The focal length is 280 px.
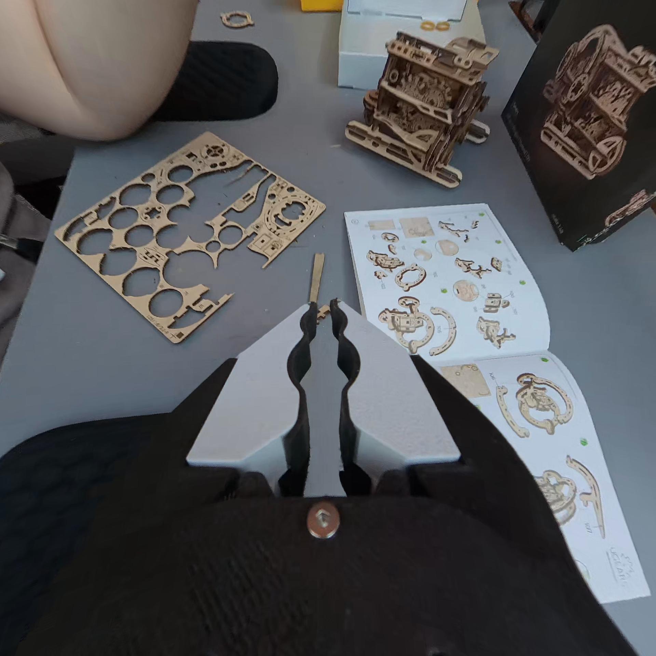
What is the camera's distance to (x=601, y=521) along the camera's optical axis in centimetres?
17.0

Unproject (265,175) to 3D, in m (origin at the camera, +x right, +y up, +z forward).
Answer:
(-0.064, 0.157, 0.282)

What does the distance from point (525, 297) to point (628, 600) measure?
19.1 cm

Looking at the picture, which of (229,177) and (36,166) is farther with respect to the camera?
(36,166)

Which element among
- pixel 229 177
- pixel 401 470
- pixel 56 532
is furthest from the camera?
pixel 229 177

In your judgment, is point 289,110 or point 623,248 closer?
point 623,248

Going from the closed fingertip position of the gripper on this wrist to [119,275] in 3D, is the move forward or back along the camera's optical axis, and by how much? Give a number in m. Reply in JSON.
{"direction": "forward", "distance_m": 0.075}

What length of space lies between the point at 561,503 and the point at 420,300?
0.16 metres

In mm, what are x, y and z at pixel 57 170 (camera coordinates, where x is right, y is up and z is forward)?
(-408, 238, 416)

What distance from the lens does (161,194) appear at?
0.881ft

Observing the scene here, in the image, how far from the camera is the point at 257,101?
307 millimetres

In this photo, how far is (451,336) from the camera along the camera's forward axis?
0.680 ft

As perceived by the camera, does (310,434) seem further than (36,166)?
No

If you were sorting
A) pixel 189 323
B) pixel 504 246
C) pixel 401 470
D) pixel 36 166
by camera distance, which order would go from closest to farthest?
pixel 401 470
pixel 189 323
pixel 504 246
pixel 36 166

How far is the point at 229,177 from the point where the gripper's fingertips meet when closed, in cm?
21.3

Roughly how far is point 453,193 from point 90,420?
0.36 m

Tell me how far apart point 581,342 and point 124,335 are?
14.21 inches

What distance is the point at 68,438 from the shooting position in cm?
16.9

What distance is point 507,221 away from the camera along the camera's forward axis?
0.27 m

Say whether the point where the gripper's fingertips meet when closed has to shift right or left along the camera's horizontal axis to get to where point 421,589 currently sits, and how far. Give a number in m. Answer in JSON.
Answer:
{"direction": "right", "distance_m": 0.016}

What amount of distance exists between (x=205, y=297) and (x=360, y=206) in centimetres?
16.8

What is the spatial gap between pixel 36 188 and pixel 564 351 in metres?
0.71

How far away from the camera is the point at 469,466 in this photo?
0.06 meters

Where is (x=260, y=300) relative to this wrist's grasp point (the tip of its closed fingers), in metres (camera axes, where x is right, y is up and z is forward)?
(-0.054, 0.010, 0.075)

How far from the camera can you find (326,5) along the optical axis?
400mm

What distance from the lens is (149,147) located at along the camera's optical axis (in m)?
0.29

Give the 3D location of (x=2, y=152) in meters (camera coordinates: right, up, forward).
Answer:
(-0.491, 0.265, 0.416)
